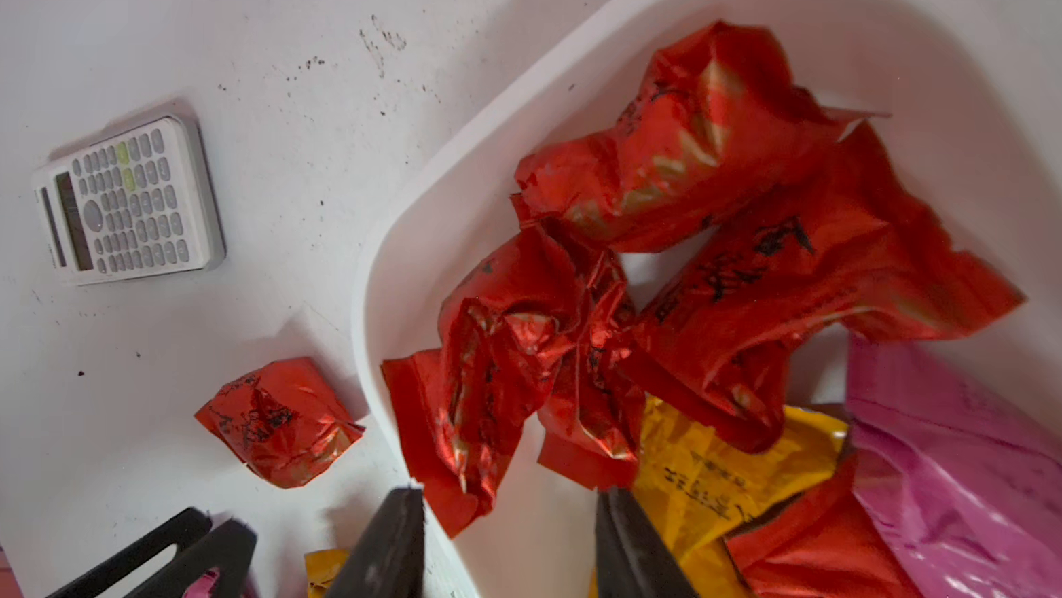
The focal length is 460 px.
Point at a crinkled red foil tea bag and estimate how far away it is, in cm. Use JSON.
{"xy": [529, 317], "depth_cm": 13.1}
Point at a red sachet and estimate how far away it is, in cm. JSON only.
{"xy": [719, 133], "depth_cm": 10.5}
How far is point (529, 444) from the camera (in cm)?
19.2
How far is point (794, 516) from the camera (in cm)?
13.6
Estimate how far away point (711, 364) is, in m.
0.12
